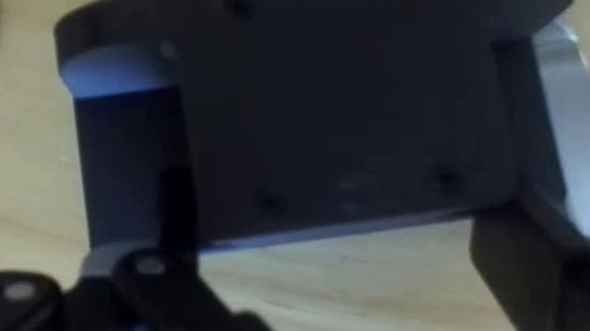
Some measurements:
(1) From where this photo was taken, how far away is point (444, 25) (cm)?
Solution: 13.8 centimetres.
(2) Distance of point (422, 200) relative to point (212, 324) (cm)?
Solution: 4.4 centimetres.
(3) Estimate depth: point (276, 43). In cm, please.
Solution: 13.4 centimetres.
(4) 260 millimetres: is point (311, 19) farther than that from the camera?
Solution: No.
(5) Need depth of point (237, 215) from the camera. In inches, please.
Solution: 5.0 inches.
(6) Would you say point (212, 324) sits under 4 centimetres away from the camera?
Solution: No.
